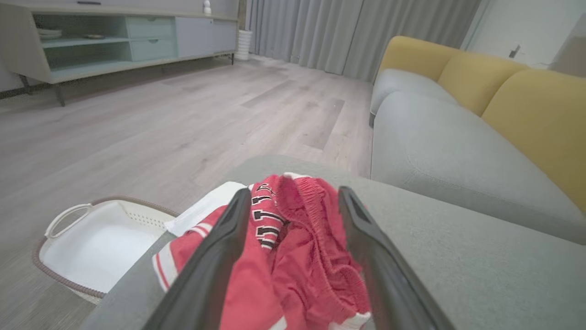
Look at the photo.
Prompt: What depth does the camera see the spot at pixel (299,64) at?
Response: approximately 144.3 in

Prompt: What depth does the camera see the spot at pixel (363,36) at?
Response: approximately 126.9 in

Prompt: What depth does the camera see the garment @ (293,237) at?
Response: approximately 9.3 in

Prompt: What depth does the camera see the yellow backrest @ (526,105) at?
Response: approximately 40.8 in

